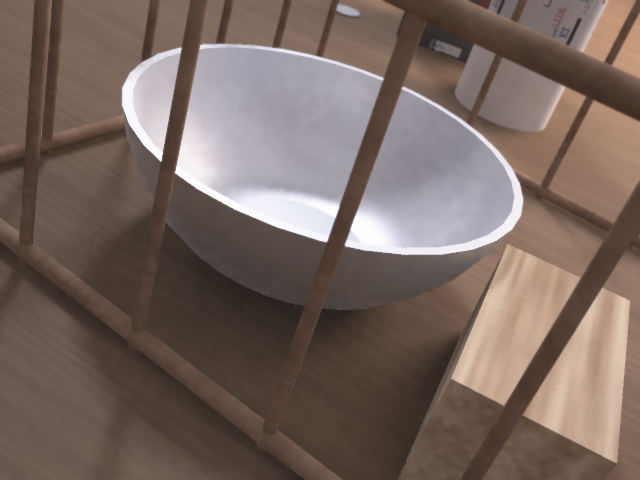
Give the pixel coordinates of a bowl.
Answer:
(300, 169)

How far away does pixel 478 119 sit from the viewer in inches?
16.86

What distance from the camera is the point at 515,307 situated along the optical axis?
0.665 ft

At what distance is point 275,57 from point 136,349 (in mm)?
136

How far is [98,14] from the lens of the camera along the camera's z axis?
39.8 centimetres

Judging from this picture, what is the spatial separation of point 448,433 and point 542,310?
0.164 feet

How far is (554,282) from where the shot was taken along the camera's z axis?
220 mm

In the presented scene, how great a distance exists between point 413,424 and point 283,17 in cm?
22.1

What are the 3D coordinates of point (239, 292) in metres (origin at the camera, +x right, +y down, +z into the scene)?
(-0.026, 0.017, 0.236)

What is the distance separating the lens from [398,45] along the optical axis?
0.128m

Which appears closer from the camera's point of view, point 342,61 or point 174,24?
point 174,24

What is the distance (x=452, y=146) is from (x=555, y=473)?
0.142 m

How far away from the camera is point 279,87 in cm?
29.1

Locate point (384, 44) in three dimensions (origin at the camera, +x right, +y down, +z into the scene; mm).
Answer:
(44, -133, 497)

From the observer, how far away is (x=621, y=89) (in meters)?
0.110

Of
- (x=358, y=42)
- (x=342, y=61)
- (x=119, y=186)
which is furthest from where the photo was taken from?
(x=358, y=42)

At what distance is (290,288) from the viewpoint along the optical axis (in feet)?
0.669

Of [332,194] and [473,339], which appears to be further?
[332,194]
